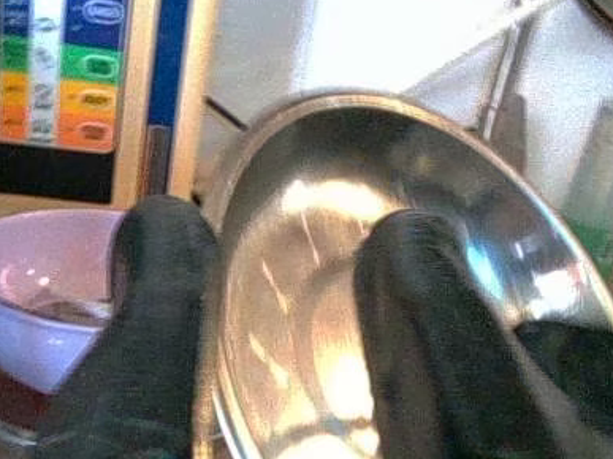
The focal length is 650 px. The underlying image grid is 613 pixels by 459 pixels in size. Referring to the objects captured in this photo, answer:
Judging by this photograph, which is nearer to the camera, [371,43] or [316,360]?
[316,360]

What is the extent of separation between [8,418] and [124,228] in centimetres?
19.8

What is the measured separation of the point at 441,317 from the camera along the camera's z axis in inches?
2.99

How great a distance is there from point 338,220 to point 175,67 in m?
0.20

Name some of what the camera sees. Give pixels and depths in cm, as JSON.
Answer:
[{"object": "purple bowl", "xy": [46, 288], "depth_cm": 32.6}, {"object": "steel bowl", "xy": [293, 312], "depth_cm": 17.2}]

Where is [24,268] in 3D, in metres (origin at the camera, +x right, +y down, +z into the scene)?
(-0.149, 0.021, 0.322)

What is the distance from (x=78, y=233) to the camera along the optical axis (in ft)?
1.16

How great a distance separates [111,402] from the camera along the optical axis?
5.9 cm

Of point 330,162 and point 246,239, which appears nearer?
point 246,239

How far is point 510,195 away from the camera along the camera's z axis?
242 millimetres

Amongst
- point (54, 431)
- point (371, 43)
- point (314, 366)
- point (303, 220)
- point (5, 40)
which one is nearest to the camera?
point (54, 431)

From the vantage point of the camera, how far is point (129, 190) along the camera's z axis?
1.242 ft

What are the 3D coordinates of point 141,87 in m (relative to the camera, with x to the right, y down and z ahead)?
(-0.096, -0.082, 0.359)

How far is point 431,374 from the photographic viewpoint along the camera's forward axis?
7.0 centimetres

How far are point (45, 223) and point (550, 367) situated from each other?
0.871ft

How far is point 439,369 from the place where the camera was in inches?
2.74

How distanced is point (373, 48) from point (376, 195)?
1.221 feet

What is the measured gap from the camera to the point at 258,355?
6.18 inches
